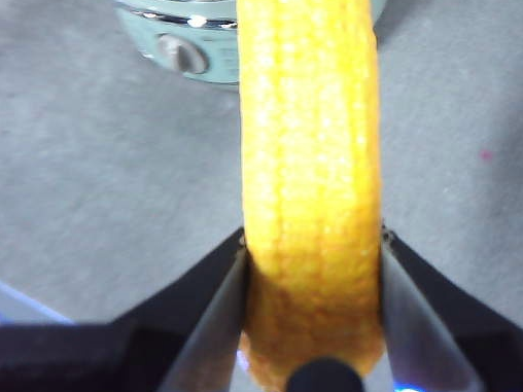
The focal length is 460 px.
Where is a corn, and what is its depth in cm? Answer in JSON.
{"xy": [309, 109], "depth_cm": 10.5}
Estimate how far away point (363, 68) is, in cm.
10.7
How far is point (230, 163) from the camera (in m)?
0.406
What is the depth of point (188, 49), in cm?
34.0
